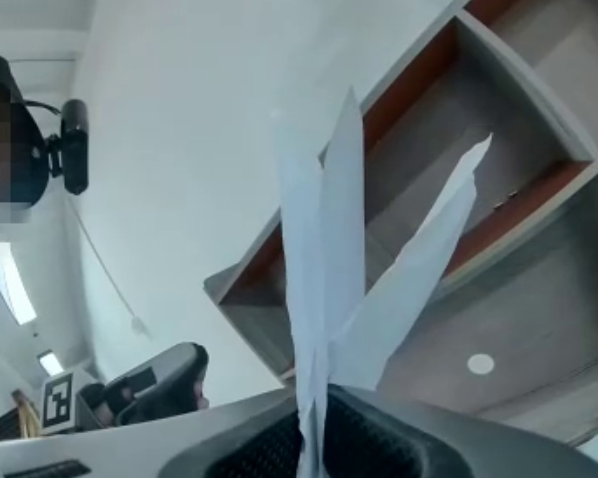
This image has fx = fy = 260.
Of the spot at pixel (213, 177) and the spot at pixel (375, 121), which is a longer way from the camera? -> The spot at pixel (213, 177).
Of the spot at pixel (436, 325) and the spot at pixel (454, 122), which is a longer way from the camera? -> The spot at pixel (436, 325).
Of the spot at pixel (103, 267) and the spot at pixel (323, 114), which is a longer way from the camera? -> The spot at pixel (103, 267).
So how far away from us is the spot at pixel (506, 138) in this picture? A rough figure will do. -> 12 in.
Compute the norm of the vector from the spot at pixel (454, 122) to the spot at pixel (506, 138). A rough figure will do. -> 3 in.
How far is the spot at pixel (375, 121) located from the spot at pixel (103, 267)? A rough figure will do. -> 67 in.
